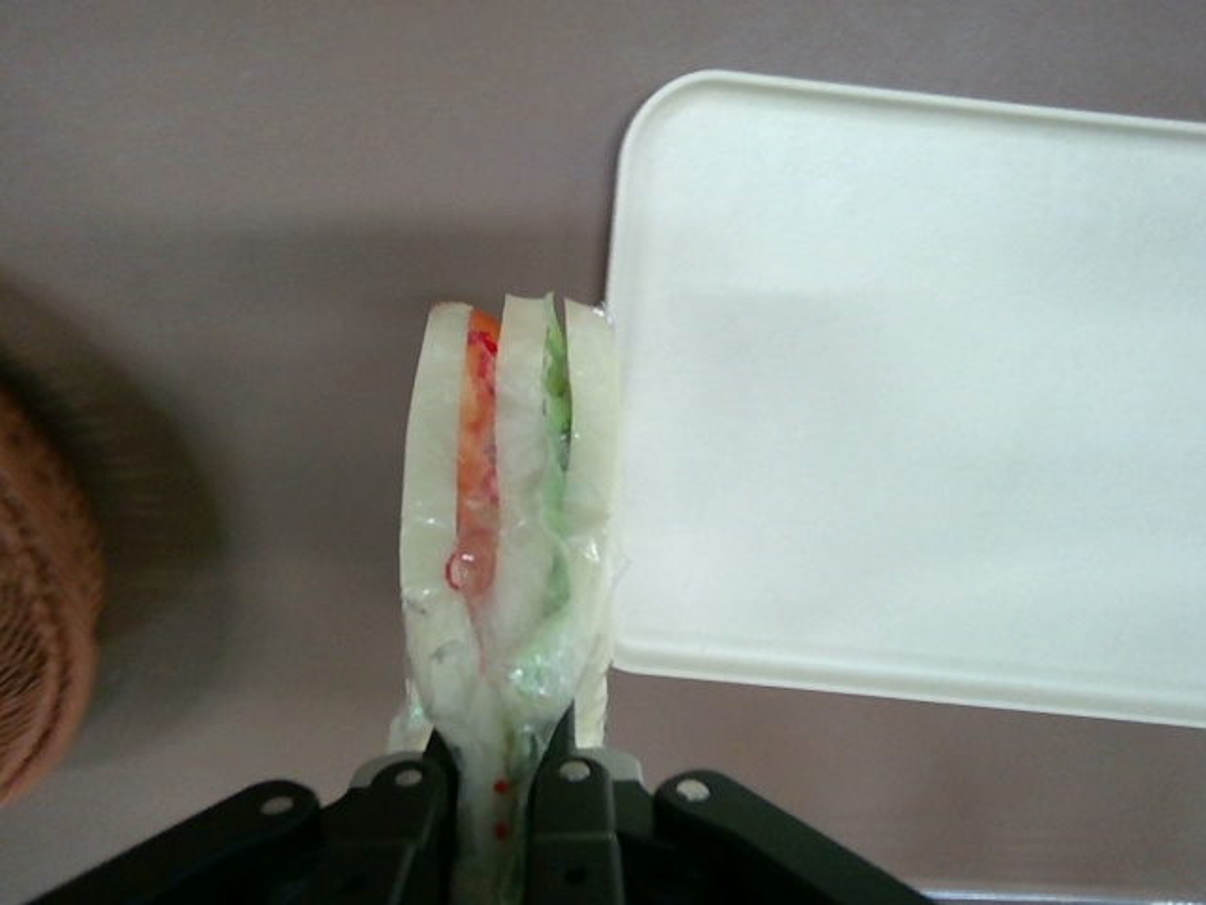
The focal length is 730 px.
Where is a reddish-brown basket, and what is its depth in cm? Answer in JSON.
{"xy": [38, 604], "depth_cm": 30.1}
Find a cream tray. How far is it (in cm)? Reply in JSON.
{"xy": [905, 378], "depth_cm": 31.4}
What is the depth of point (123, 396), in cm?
32.8
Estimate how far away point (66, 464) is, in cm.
34.0
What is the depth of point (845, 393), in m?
0.317
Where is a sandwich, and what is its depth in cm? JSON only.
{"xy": [505, 511], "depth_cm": 16.0}
